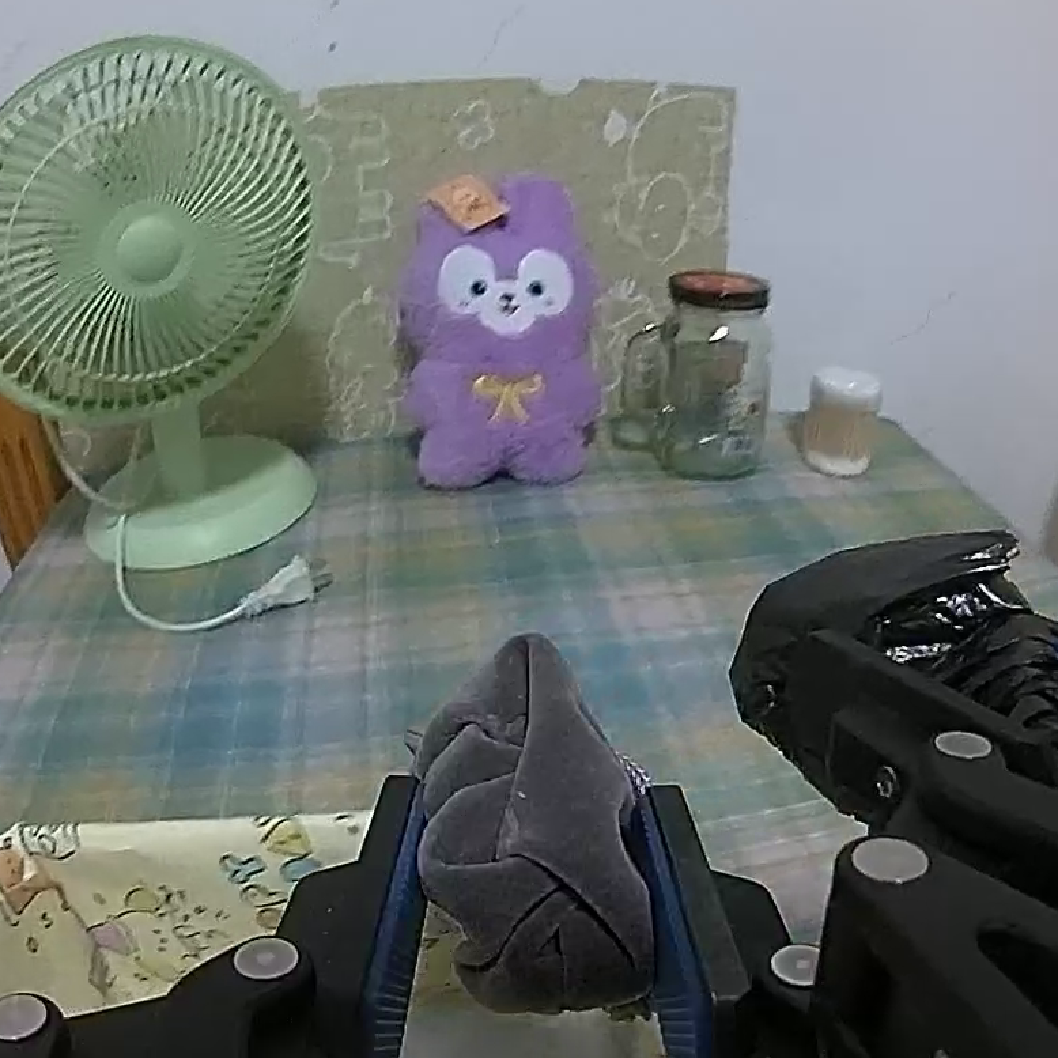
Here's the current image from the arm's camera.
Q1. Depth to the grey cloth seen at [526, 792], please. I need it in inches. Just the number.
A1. 4.0

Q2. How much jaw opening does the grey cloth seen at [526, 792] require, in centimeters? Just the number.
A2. 2.6

